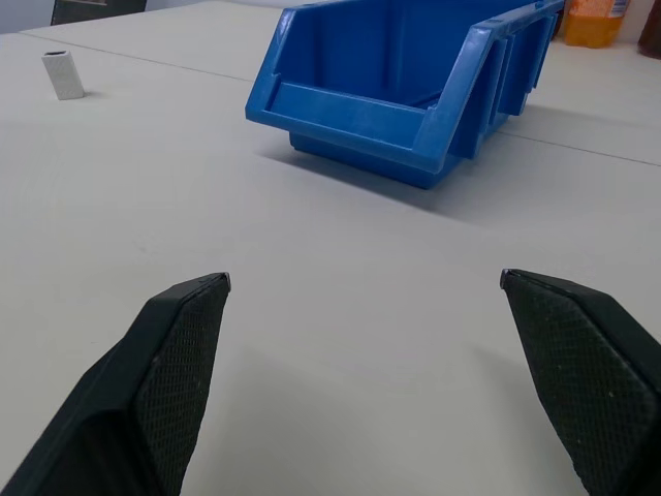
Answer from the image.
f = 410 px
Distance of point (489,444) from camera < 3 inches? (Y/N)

N

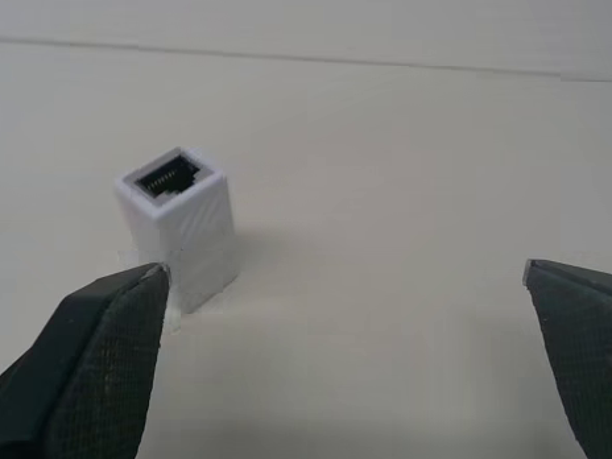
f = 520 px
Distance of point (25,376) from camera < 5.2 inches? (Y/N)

Y

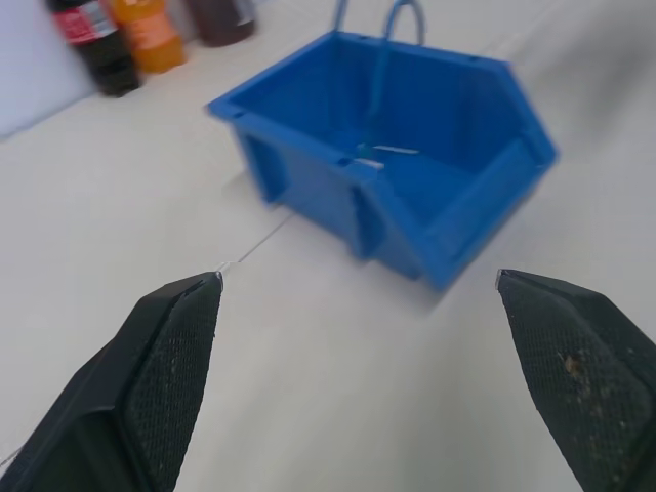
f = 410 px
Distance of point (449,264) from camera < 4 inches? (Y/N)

N

